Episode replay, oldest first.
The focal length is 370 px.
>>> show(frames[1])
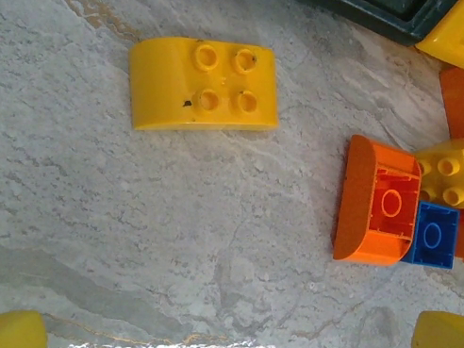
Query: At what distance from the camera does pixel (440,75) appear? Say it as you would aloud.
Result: Two hundred twenty-six millimetres.
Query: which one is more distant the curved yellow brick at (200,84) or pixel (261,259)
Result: Pixel (261,259).
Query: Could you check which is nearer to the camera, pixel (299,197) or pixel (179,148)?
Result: Pixel (179,148).
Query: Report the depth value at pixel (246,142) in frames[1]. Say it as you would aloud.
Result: One hundred sixty-nine millimetres.
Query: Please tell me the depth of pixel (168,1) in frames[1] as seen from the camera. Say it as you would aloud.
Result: One hundred fifty-five millimetres.
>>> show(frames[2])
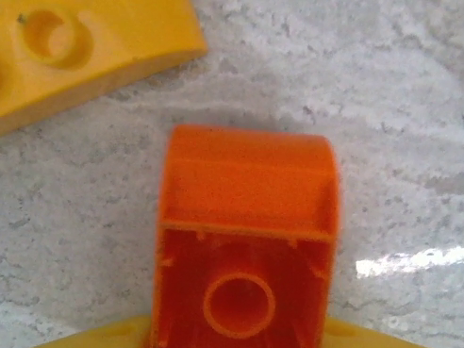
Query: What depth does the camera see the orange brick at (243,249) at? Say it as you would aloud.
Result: Seventy-one millimetres.
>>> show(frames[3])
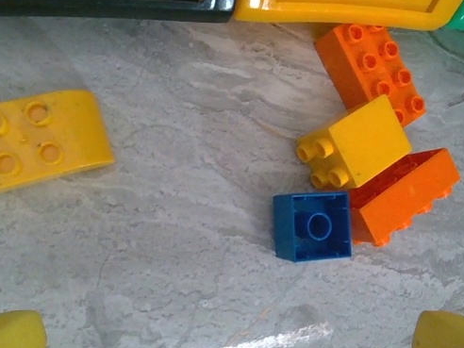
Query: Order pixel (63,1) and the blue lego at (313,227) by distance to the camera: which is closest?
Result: Pixel (63,1).
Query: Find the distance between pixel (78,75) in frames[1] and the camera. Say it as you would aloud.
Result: One hundred thirty-nine millimetres.
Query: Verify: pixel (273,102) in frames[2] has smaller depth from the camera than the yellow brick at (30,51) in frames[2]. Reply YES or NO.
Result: NO.
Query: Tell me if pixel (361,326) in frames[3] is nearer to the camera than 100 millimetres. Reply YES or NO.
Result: NO.
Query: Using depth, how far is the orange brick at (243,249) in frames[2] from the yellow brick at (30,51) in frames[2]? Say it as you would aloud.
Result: Fifty millimetres.
